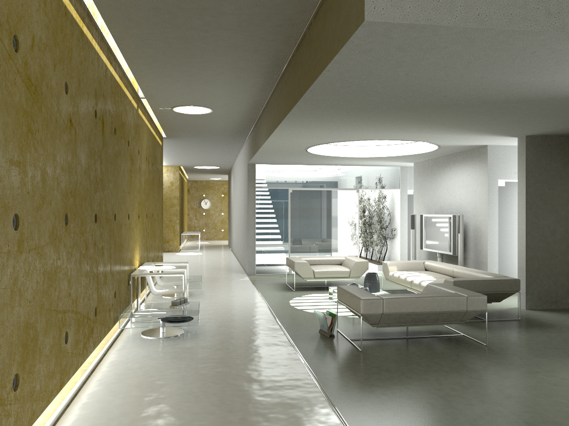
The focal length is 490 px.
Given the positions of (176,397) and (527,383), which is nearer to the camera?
(176,397)

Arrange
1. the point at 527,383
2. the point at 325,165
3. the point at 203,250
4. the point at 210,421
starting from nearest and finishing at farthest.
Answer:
the point at 210,421, the point at 527,383, the point at 325,165, the point at 203,250

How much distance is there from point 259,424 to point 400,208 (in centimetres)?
976

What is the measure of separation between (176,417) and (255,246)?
27.7 feet

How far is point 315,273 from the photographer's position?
30.9 ft

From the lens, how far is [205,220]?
87.7 ft

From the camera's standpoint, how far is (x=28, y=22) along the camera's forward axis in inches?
116

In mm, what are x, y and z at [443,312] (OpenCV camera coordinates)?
(1759, 1106, 5462)

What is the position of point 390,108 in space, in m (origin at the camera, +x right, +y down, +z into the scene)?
(1.22, -1.20, 5.67)

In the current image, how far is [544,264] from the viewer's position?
7673 millimetres

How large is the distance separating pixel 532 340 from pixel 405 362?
190 centimetres

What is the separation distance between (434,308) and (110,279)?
3.58 meters

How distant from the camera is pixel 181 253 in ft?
60.2

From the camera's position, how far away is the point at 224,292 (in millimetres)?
9342

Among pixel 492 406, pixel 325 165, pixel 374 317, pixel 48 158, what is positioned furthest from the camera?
pixel 325 165

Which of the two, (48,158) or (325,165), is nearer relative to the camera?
(48,158)

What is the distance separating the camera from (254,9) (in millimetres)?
4341

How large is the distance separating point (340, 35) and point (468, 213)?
259 inches

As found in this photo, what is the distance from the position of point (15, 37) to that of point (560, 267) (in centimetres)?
787

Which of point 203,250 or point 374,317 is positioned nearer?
point 374,317

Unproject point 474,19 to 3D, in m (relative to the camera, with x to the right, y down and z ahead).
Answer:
(1.23, -1.25, 3.18)

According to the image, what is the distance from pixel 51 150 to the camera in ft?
11.1

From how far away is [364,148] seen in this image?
10.5m
